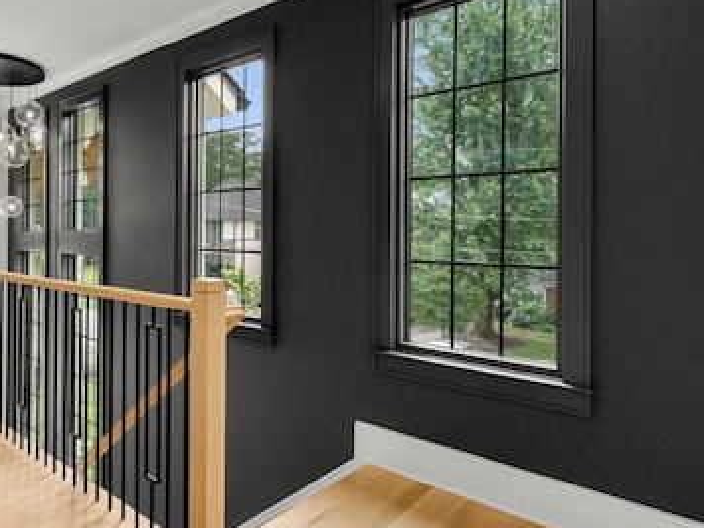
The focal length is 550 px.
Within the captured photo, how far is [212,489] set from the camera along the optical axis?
1900mm

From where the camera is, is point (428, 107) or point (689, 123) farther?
point (428, 107)

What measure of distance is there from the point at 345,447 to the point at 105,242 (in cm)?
274

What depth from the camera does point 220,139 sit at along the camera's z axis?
371 cm

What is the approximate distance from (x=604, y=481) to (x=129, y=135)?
379 centimetres

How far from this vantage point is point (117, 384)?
448 centimetres

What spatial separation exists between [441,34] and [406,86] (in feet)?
0.94

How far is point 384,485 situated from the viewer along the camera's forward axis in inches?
107

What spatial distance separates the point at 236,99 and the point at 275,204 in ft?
2.93

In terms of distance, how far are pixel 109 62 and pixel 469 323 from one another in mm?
3685

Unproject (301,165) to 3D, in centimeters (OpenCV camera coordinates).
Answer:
(-31, -57, 314)

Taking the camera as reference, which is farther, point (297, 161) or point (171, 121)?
point (171, 121)

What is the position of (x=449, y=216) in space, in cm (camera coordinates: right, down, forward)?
(44, -24, 276)

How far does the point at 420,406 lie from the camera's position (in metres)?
2.78

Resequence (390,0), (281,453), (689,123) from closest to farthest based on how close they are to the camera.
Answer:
(689,123), (390,0), (281,453)

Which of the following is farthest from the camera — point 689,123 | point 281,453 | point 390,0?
point 281,453

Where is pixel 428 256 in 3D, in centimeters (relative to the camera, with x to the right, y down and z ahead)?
(35, -5, 284)

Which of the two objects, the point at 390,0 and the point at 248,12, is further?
the point at 248,12

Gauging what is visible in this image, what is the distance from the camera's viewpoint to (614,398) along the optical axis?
237 cm

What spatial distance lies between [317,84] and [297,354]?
155 cm

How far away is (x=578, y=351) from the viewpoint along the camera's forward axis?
241cm

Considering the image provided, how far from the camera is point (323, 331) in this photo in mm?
3111

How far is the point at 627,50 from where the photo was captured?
7.44 feet
